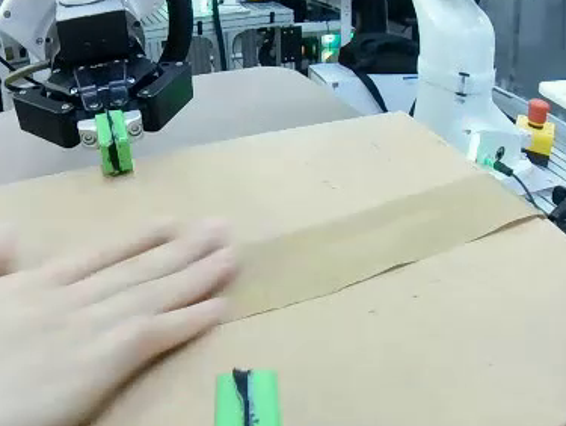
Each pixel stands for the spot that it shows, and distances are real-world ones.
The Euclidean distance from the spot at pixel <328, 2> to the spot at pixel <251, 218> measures 217.7 centimetres.
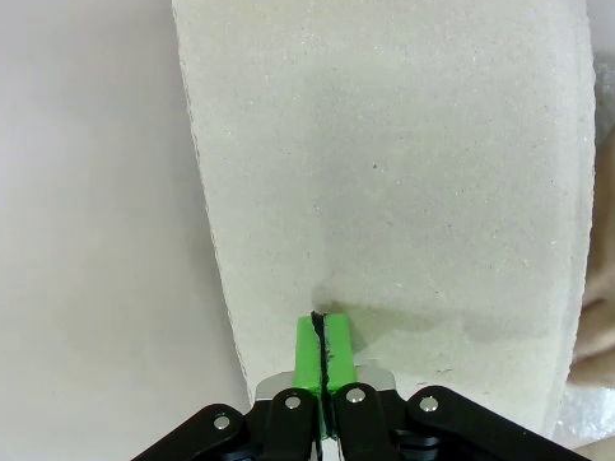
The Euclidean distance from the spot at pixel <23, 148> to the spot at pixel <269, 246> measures 15.0 centimetres.
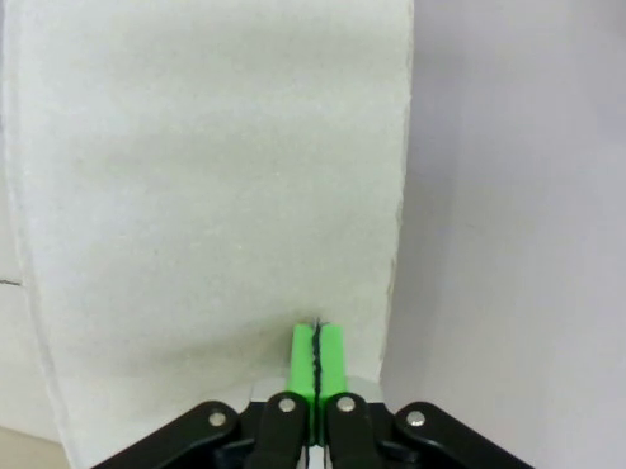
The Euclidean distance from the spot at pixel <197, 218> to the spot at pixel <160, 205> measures 1.2 centimetres.
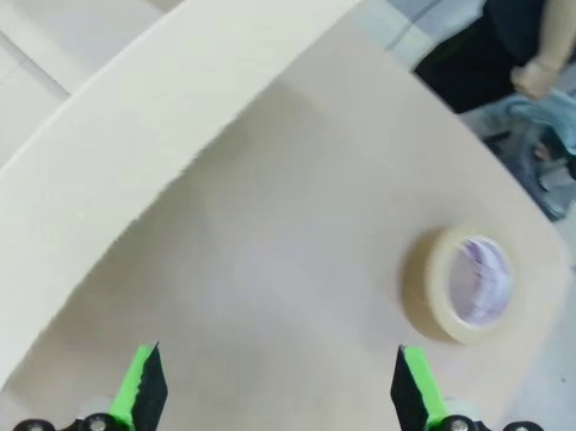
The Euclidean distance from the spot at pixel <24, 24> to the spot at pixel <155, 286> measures 29.0 centimetres.
